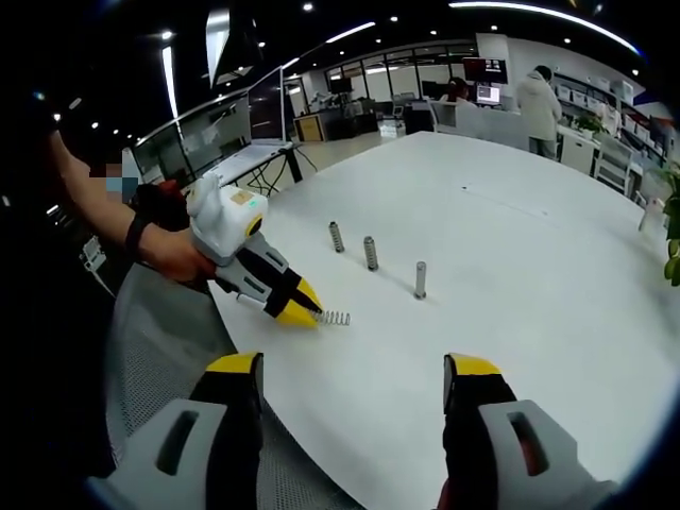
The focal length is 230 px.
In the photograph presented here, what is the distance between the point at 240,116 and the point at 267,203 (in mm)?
6341

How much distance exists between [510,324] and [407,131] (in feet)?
15.886

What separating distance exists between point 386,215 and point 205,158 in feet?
20.339

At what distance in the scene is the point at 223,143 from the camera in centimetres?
470.1

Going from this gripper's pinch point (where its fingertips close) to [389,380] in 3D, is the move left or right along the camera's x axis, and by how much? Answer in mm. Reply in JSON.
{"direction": "right", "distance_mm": 40}

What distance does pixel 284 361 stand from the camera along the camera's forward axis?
25.7 cm

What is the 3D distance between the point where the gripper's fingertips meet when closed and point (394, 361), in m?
0.130

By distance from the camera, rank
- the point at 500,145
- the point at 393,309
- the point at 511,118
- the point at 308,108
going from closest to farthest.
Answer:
the point at 393,309, the point at 500,145, the point at 511,118, the point at 308,108

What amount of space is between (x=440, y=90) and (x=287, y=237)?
5531 mm

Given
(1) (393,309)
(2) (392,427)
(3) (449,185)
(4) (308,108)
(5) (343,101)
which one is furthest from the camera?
(4) (308,108)

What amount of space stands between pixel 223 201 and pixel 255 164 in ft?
1.411

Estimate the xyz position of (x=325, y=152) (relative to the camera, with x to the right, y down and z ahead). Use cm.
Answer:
(-43.1, -200.2, 386.0)

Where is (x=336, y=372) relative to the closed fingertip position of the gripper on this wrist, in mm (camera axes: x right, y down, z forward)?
(-18, 68, 111)

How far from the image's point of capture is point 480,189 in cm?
47.6

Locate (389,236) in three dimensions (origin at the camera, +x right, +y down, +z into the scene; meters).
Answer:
(0.074, -0.042, 0.403)

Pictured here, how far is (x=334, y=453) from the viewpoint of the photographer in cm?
16.4

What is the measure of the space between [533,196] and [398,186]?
375 millimetres

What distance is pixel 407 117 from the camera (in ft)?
12.899

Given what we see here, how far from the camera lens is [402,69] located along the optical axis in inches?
167.71

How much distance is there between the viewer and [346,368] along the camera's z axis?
0.238 m

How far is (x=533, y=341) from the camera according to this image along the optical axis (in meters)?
0.195

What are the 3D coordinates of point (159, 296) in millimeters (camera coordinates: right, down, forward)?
(-303, 60, 263)

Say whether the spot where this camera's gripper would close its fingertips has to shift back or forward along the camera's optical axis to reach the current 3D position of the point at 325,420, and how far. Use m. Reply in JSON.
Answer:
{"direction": "forward", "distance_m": 0.069}

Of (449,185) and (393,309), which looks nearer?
(393,309)

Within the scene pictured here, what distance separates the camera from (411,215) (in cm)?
44.2

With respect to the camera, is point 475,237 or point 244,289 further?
point 475,237

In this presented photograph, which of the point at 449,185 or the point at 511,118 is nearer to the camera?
the point at 449,185
